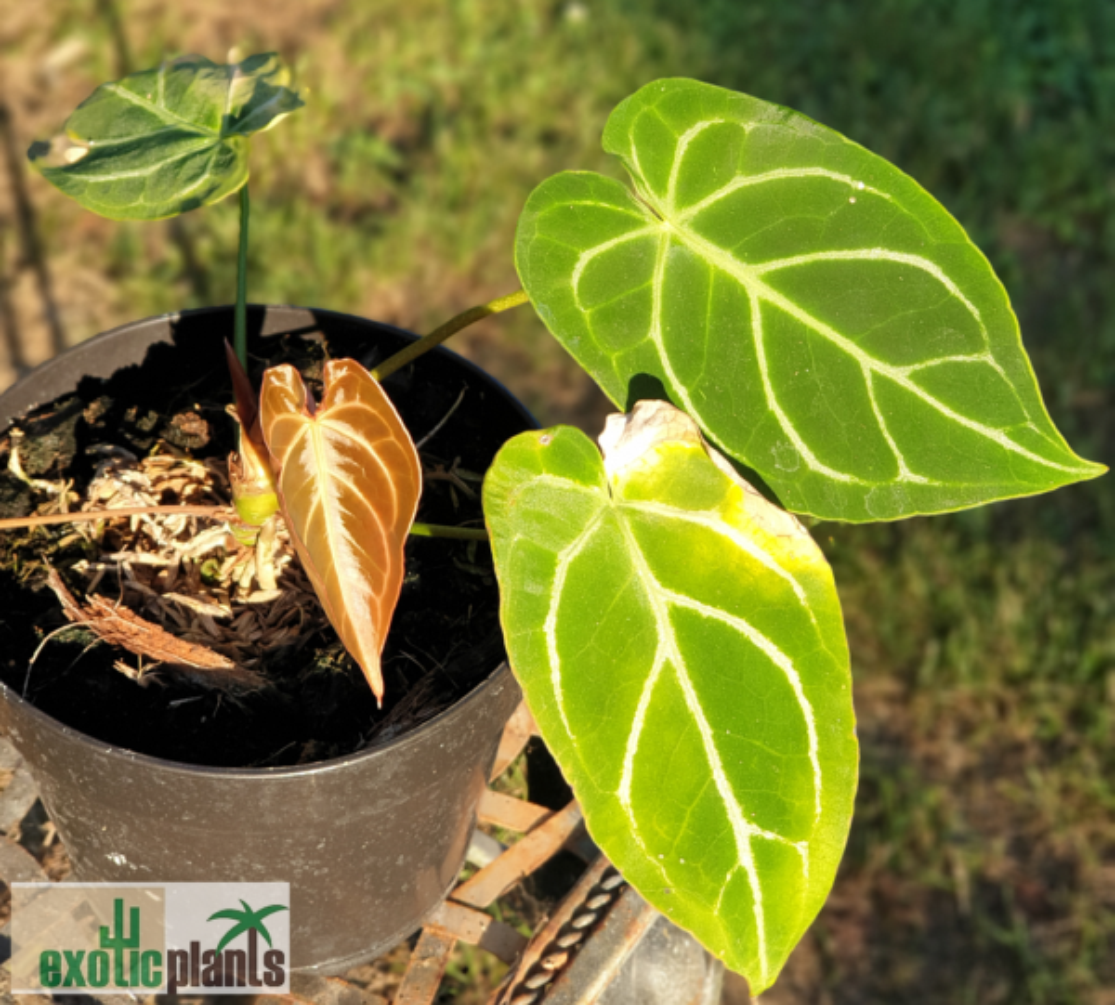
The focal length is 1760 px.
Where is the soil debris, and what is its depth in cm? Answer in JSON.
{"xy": [153, 641], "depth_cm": 38.9}
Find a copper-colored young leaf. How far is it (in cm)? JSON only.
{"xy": [346, 496], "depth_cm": 35.4}
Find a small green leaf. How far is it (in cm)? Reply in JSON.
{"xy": [679, 675], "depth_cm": 35.6}
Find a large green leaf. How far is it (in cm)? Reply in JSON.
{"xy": [790, 309], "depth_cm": 36.8}
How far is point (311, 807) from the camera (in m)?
0.37
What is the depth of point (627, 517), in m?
0.37
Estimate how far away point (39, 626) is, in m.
0.40
